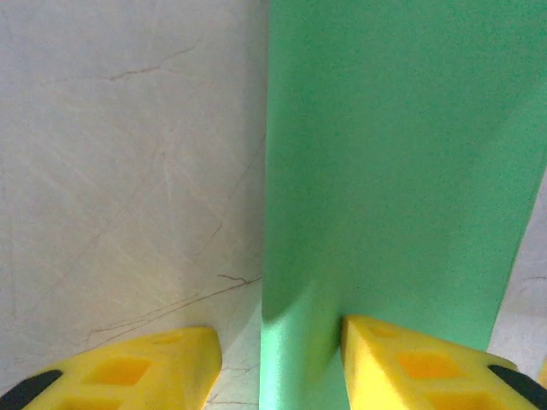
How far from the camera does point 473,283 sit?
0.355 feet

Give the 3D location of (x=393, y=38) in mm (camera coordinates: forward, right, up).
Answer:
(72, 27, 36)

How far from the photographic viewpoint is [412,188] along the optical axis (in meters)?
0.09

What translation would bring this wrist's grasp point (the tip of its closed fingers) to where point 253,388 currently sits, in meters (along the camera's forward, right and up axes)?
(0.006, -0.005, -0.019)

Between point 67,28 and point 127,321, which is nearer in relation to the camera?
point 67,28

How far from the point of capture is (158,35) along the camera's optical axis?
0.06m

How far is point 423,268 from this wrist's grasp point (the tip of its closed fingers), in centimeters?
4.8

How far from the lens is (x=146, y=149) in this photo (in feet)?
0.22

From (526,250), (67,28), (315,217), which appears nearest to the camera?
(67,28)

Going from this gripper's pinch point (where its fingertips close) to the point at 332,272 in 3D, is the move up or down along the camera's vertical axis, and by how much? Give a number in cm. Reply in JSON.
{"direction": "up", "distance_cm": 1.8}

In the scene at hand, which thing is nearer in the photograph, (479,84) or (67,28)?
(67,28)

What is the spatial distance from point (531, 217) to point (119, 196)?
0.12m

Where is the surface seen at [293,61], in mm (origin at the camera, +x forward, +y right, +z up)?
(66, 5, 28)

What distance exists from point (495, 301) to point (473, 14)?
0.303ft

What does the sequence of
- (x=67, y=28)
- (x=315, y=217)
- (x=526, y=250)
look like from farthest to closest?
(x=526, y=250) → (x=315, y=217) → (x=67, y=28)

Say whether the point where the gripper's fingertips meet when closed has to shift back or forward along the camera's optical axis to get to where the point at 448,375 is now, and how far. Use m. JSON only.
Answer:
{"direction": "back", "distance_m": 0.028}

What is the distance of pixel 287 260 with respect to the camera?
0.259 feet

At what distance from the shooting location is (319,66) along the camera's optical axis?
6.8 centimetres

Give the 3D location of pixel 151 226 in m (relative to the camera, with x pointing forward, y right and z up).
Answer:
(0.073, -0.025, -0.005)

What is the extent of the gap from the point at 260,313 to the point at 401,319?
45 millimetres

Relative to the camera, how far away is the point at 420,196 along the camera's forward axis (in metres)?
0.09

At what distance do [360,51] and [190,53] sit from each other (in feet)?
0.12

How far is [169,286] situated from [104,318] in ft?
0.05

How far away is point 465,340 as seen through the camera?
0.386 ft

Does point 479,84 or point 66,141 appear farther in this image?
point 479,84

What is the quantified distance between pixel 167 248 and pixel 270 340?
1.46 inches

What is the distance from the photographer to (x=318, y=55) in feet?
0.22
